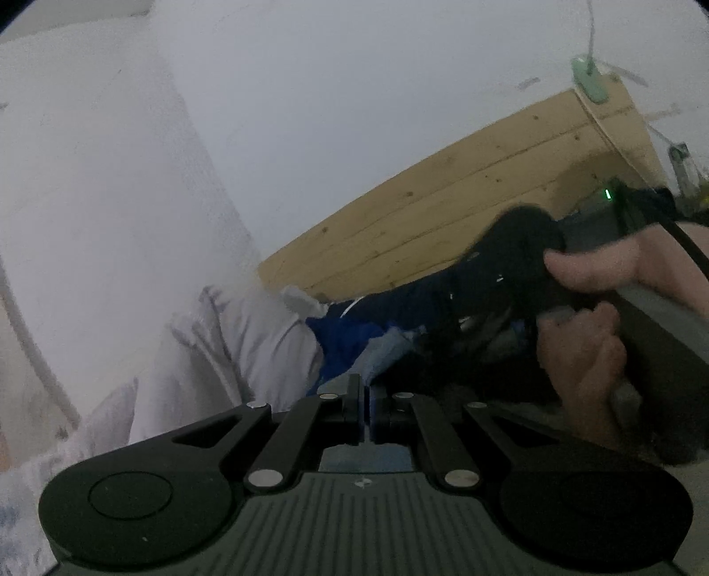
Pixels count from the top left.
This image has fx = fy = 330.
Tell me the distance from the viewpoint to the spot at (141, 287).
983 millimetres
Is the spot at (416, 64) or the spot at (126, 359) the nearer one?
The spot at (416, 64)
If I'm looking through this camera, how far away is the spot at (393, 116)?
800 millimetres
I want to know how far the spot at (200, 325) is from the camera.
672 millimetres
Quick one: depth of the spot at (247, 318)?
725 millimetres
